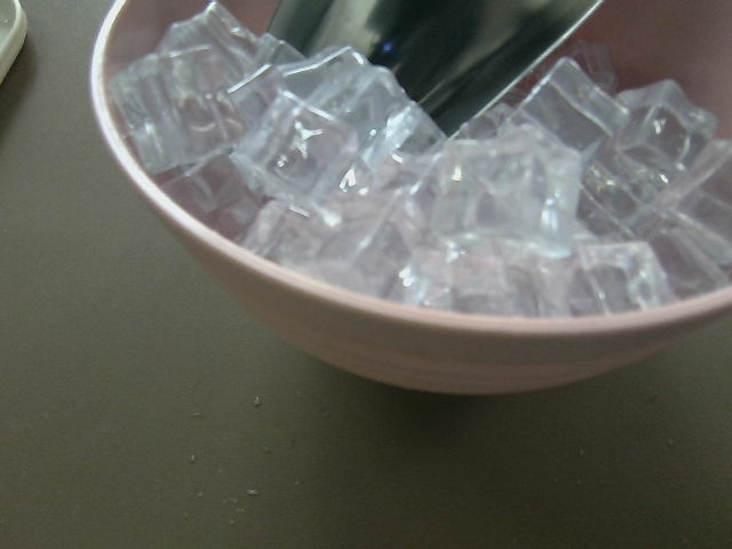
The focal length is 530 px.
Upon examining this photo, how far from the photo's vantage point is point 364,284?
0.145 meters

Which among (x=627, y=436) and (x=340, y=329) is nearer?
(x=340, y=329)

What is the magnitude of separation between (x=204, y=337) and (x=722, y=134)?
20.4cm

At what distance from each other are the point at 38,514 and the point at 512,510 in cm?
18.2

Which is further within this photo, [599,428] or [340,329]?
[599,428]

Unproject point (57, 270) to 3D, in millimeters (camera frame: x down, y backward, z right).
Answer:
(-3, -245, -142)

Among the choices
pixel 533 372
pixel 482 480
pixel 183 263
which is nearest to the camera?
pixel 533 372

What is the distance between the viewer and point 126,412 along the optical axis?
0.718 feet

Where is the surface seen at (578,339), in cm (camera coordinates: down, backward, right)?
(1.1, -9.5, 3.8)

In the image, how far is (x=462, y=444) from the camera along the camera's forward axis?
0.206 meters

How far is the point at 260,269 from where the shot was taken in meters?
0.099

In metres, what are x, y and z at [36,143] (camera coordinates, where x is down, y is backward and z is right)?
(-0.069, -0.274, -0.171)

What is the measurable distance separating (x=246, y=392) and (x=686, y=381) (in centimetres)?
17.6

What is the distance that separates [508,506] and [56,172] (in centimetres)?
25.9

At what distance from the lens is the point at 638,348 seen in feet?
0.358

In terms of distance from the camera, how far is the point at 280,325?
12.5 cm

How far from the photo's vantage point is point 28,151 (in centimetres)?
27.2

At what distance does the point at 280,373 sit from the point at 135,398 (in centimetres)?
6.1

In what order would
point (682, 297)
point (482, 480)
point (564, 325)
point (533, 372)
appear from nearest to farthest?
point (564, 325), point (533, 372), point (682, 297), point (482, 480)

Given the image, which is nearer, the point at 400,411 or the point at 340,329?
the point at 340,329

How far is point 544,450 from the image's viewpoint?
204 millimetres

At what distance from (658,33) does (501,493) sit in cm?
17.1

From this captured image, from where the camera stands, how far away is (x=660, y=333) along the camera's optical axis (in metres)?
0.105
